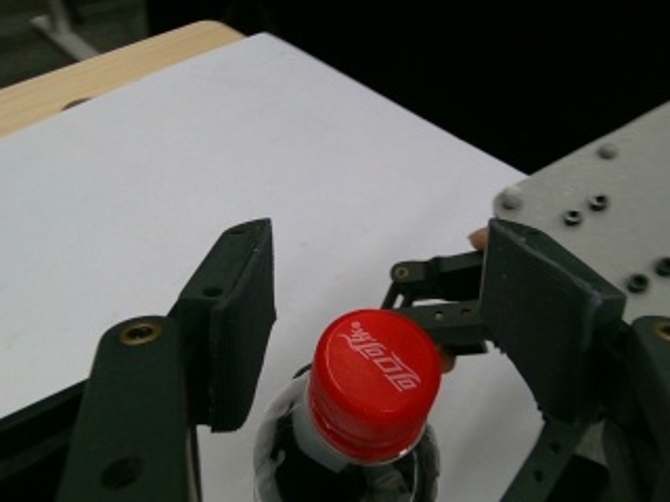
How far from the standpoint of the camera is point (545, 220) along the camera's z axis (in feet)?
0.42

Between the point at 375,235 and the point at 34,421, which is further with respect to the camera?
the point at 375,235

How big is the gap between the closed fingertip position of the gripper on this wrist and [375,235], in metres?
0.29

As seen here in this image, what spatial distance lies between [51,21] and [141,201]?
1.53 m

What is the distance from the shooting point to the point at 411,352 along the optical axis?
120 mm

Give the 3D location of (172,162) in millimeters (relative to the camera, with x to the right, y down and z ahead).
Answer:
(-148, -82, 417)

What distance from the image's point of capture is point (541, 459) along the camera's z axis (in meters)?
0.15

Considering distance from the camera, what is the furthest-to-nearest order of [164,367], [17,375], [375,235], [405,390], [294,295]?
[375,235] → [294,295] → [17,375] → [405,390] → [164,367]

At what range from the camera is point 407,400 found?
0.11 metres

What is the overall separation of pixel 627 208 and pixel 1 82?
172.4 centimetres

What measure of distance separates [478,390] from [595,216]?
8.99 inches

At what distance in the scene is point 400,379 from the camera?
0.12m

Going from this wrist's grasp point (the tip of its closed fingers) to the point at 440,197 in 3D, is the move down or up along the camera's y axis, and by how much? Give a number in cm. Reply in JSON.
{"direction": "up", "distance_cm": 6.0}

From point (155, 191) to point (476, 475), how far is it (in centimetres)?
33.0

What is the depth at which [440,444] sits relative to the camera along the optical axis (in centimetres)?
29.5

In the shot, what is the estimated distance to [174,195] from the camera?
0.39m

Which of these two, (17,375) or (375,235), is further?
(375,235)

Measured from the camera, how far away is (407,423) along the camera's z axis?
0.366ft

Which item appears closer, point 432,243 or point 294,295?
point 294,295

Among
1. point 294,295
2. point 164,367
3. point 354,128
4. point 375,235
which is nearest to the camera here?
point 164,367

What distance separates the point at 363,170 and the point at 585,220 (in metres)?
0.34

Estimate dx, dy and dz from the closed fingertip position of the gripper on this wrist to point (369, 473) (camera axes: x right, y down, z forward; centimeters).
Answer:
(-0.3, 5.9, 2.0)

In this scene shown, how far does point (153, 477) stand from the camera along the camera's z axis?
0.05 metres

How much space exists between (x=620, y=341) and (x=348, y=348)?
64 mm

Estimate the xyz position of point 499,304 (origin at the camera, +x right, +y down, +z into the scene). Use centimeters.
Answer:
(3.6, 1.2, 9.9)

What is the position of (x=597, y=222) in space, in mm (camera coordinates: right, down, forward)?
(74, -8, 125)

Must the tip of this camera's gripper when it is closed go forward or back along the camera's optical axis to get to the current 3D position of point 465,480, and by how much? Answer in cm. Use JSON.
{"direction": "forward", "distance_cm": 17.2}
